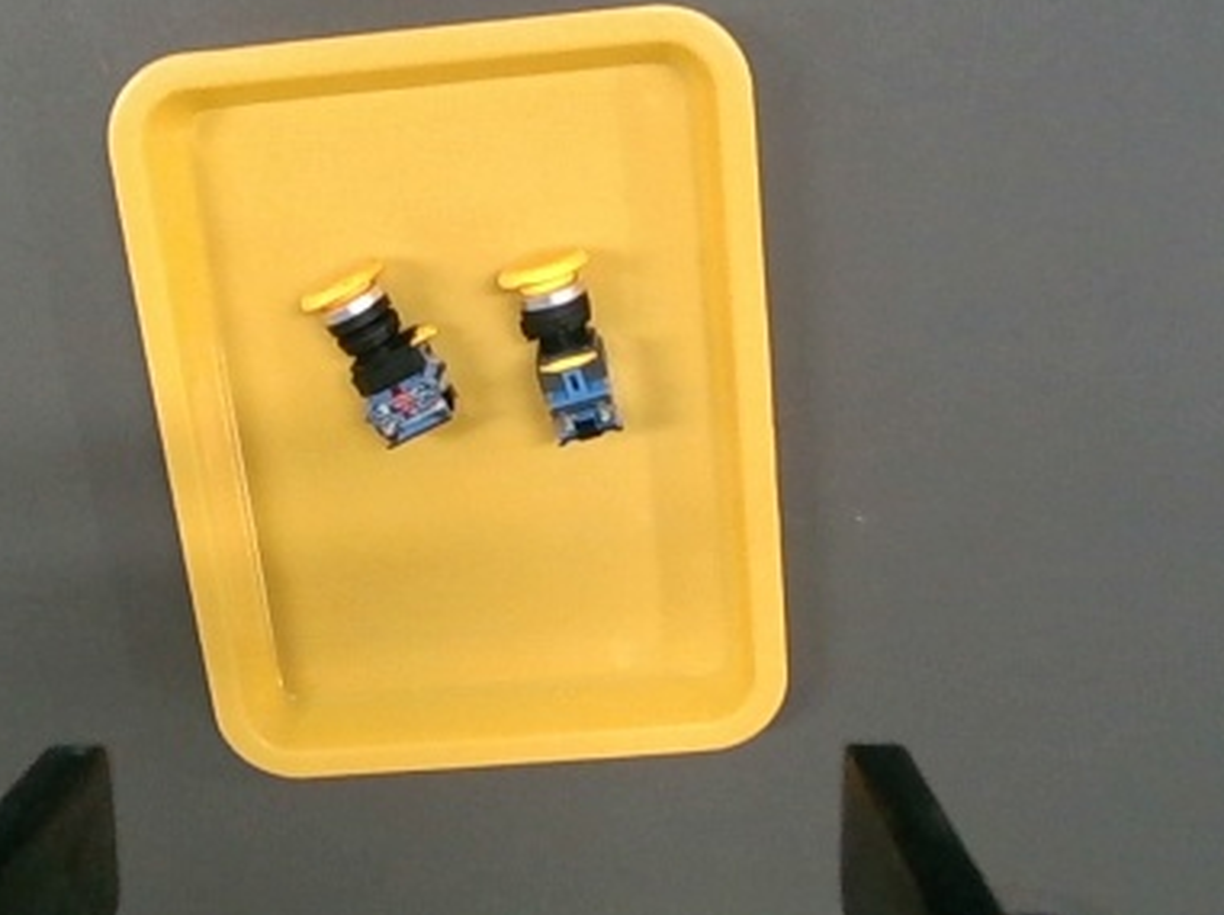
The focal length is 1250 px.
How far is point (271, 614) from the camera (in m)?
0.592
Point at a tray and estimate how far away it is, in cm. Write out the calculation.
Position in the image: (473, 595)
Edges: (422, 29), (495, 764)
Apparent size = √((495 − 422)² + (764 − 29)²) = 739 px
Real size ≈ 33.2 cm
Depth = focal length × real size / apparent size = 1250 × 33.2 / 739 = 56.2 cm
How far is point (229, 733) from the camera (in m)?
0.579
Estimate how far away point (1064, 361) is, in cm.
54.5
